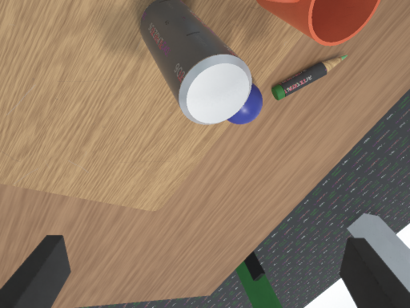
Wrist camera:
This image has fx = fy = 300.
- depth from camera for the marker at <304, 78>
In centimetres, please.
- approximately 38.0 cm
- Is the can at <194, 63> at less than 9 cm from the camera?
- no
- camera-to-surface at <368, 80> minus camera-to-surface at <324, 50> in centimetres?
- approximately 6.6 cm
- Say which is more distant from the camera: the surface at <229, 30> or the surface at <180, 39>.
- the surface at <229, 30>
